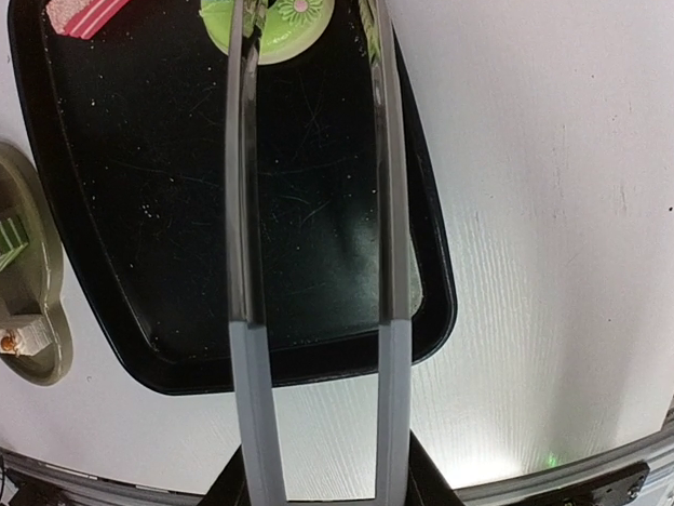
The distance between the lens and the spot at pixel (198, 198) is 21.4 centimeters.
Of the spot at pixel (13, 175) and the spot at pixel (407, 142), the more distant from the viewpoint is the spot at pixel (13, 175).
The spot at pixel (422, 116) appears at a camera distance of 18.5 centimeters.
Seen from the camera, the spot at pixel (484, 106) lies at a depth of 17.8 centimeters.
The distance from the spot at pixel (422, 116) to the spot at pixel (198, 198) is 13.9 centimeters.
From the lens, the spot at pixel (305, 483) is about 30.0 centimeters away.
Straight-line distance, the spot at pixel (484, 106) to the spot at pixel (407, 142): 5.0 centimeters.
